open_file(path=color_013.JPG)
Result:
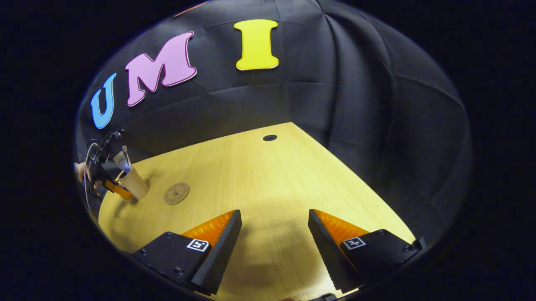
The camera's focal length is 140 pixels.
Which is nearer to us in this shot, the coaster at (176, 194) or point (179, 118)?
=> coaster at (176, 194)
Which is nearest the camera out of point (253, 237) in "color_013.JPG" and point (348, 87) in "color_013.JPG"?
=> point (253, 237) in "color_013.JPG"
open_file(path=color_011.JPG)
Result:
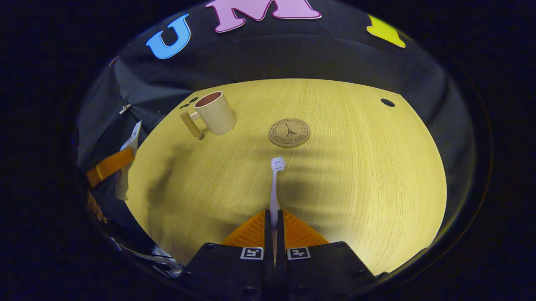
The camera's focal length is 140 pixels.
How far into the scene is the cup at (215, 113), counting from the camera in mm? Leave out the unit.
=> 269
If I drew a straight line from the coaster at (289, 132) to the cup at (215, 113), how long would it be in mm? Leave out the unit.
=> 169
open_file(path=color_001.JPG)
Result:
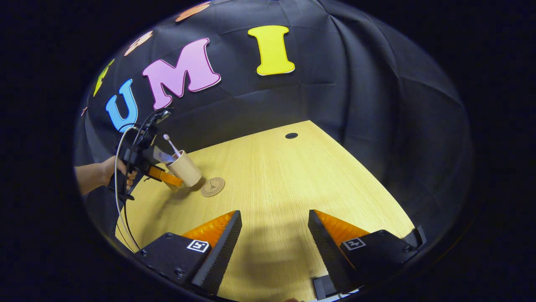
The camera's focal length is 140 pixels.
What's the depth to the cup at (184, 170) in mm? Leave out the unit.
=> 322
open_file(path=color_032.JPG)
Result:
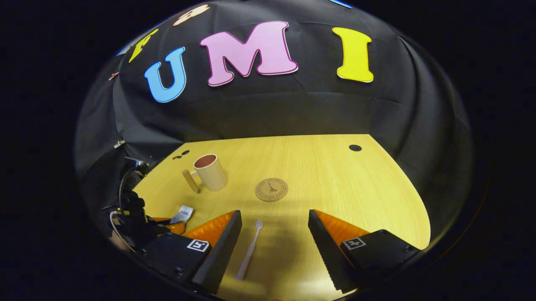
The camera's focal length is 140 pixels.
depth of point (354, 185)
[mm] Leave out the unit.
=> 305
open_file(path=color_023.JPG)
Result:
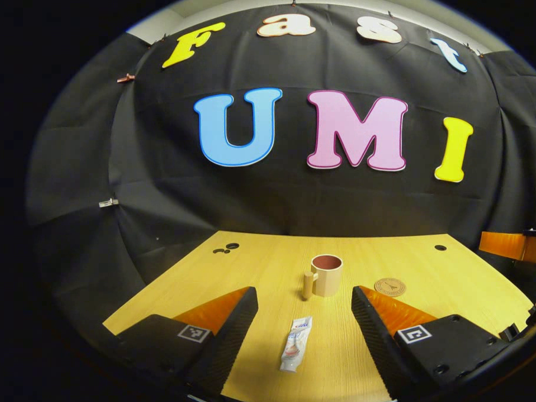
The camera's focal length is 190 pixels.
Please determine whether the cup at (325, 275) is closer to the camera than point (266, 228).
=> yes
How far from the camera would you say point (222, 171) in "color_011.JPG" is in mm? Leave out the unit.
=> 253
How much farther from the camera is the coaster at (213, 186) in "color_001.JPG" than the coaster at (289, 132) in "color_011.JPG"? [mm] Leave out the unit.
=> 94
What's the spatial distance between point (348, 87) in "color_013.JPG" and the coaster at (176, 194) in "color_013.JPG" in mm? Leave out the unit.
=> 718
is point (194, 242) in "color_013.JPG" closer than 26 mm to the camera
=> no
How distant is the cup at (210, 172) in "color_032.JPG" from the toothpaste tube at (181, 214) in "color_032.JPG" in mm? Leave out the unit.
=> 163
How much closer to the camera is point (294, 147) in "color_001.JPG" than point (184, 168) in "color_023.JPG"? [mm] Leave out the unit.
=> 248
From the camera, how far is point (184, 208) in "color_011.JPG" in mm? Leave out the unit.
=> 211
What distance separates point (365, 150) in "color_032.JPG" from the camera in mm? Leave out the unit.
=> 435
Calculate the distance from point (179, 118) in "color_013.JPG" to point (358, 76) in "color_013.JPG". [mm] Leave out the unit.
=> 768
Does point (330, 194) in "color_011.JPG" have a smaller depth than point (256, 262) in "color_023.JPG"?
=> yes
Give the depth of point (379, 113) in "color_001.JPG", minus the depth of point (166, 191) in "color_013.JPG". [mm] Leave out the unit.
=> 124
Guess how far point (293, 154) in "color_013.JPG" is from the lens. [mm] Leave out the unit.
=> 376
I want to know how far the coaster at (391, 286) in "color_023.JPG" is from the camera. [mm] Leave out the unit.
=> 371
